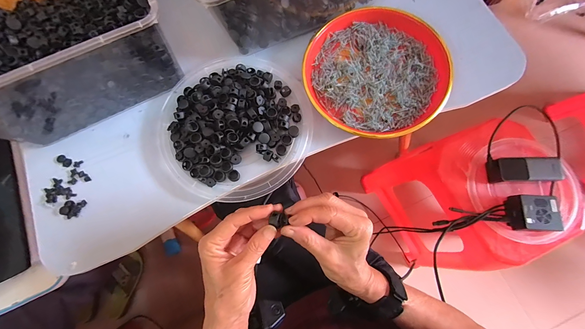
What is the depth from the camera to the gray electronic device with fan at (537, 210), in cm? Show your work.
Opposite edges: (505, 213), (560, 213)
Actual size across the view ≈ 12.1 cm
Size in the image = 560 - 505 = 55 px
Focal length ≈ 250 px
Distance from the camera = focal length · actual size / size in the image = 250 · 12.1 / 55 = 55.0 cm
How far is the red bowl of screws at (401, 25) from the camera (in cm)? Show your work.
Opposite edges: (302, 72), (453, 72)
Actual size across the view ≈ 23.8 cm
Size in the image = 453 - 302 = 151 px
Distance from the camera = focal length · actual size / size in the image = 250 · 23.8 / 151 = 39.4 cm
